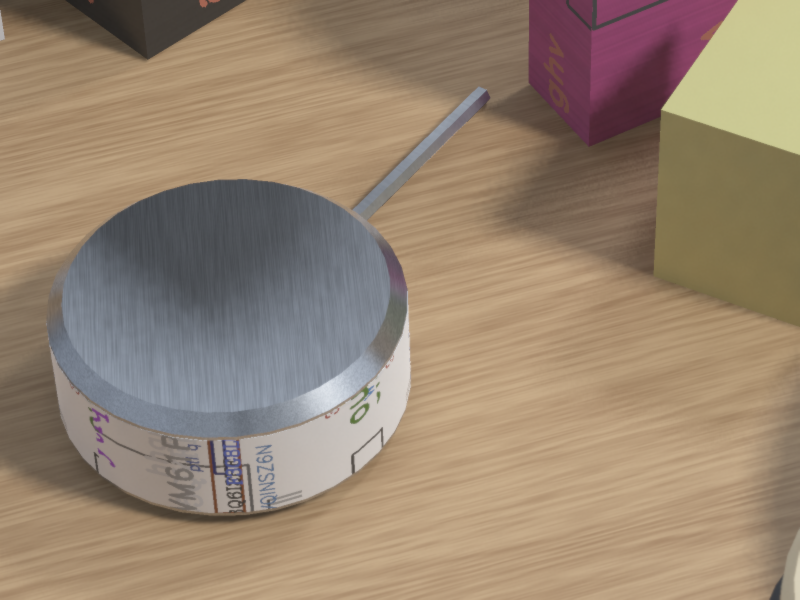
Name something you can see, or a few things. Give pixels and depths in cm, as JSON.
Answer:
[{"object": "can", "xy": [230, 346], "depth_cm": 68.8}]

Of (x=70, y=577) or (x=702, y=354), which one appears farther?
(x=702, y=354)

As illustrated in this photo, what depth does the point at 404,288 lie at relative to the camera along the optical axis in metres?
0.705

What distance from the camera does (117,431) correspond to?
26.91 inches

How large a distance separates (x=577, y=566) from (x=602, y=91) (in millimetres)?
144

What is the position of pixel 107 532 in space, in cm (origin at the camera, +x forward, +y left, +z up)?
(69.6, 6.8, -5.4)

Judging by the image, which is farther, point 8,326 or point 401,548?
point 8,326

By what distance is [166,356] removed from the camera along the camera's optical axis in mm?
687

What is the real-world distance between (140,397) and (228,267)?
0.045 meters

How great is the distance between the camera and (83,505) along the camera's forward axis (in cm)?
70.2

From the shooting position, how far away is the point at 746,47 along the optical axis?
2.381 feet

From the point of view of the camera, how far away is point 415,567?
0.686 meters

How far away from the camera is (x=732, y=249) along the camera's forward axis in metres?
0.730

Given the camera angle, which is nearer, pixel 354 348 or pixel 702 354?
pixel 354 348

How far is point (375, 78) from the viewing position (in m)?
0.806

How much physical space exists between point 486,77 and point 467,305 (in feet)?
0.282

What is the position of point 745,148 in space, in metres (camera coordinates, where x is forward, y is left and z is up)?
(0.705, -0.081, 0.036)

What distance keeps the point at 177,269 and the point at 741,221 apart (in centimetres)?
13.6
